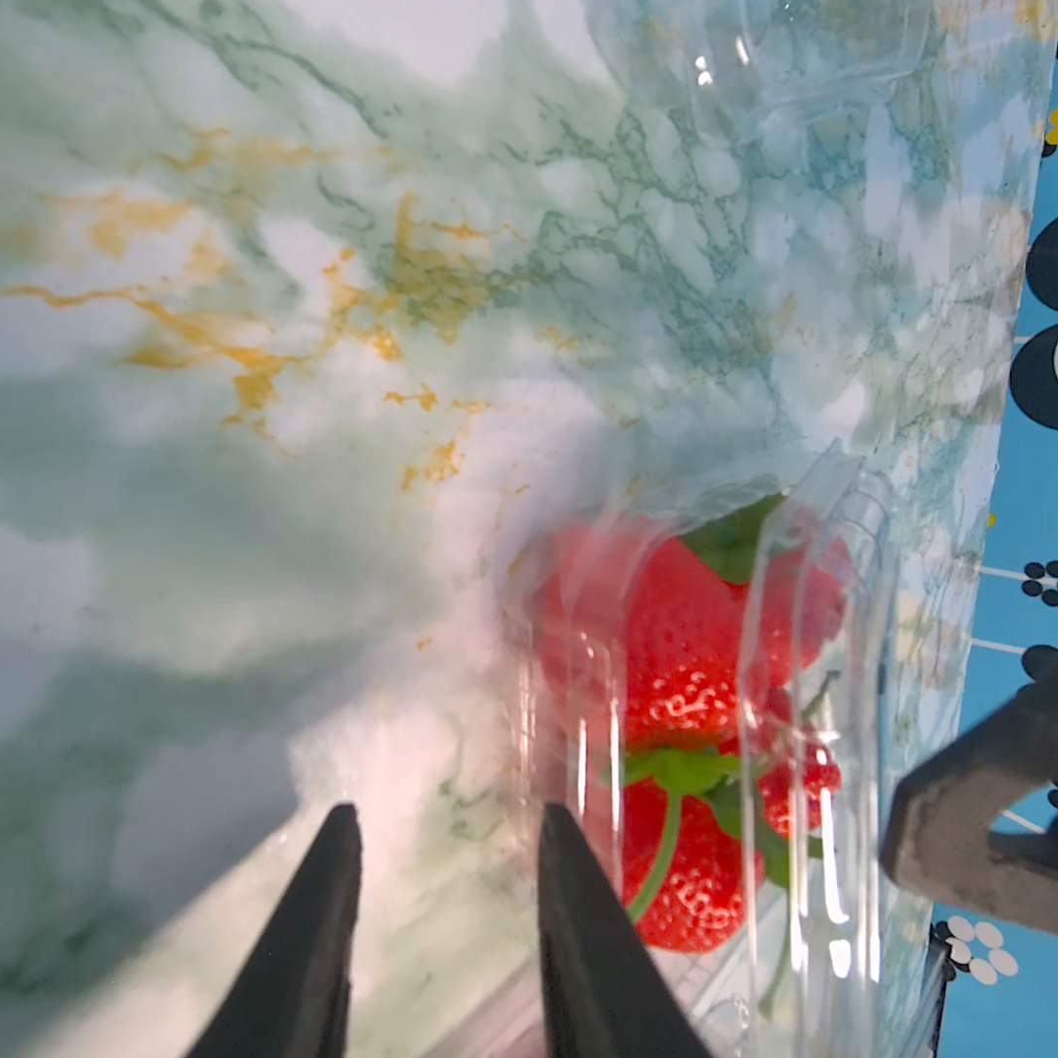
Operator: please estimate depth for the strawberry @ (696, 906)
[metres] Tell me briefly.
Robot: The distance from the camera to the strawberry @ (696, 906) is 0.123m.
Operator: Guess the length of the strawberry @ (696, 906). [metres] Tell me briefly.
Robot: Judging from the image, the strawberry @ (696, 906) is about 0.031m long.
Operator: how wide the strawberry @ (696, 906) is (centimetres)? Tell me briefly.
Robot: Measured across, the strawberry @ (696, 906) comes to 2.2cm.
